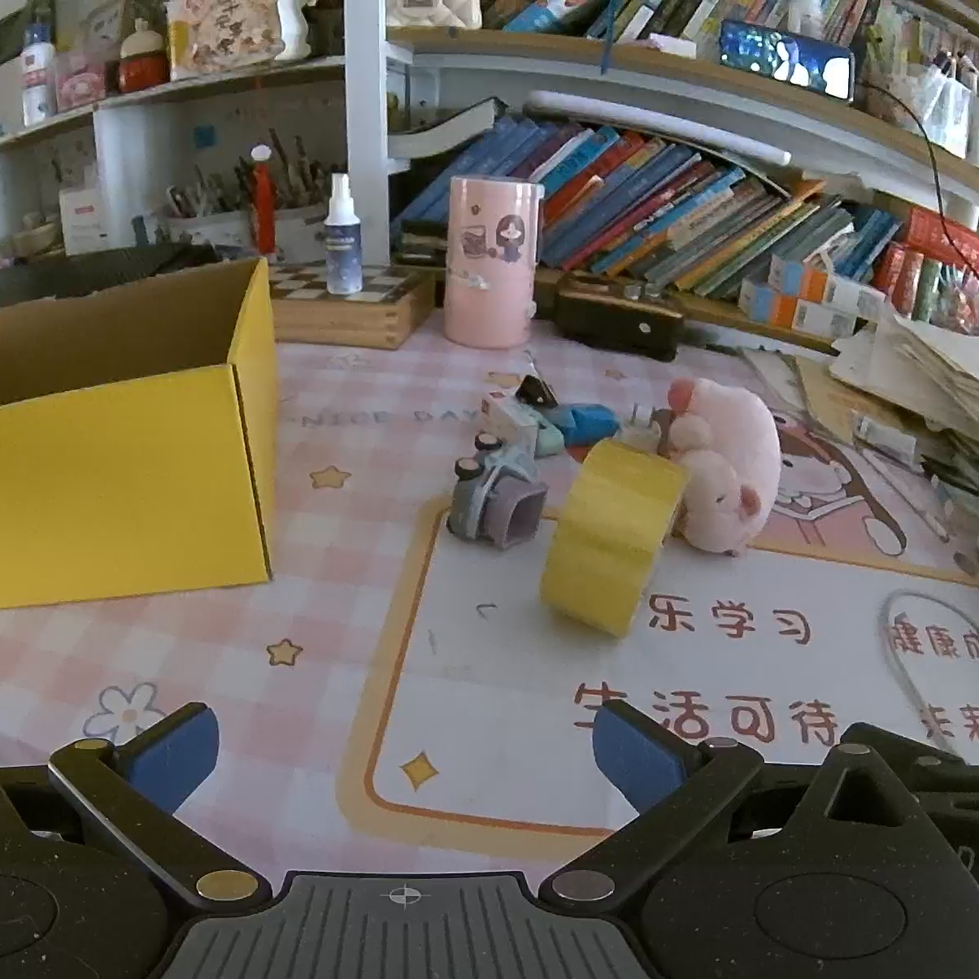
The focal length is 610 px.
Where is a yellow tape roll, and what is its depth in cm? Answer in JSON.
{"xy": [624, 501], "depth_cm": 23.1}
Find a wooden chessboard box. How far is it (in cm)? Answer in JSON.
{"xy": [393, 302], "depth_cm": 51.8}
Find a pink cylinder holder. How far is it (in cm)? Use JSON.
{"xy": [493, 211], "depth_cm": 46.2}
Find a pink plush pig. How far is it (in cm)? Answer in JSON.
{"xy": [723, 438], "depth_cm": 30.4}
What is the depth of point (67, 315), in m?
0.368
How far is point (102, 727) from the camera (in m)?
0.233
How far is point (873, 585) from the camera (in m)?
0.302
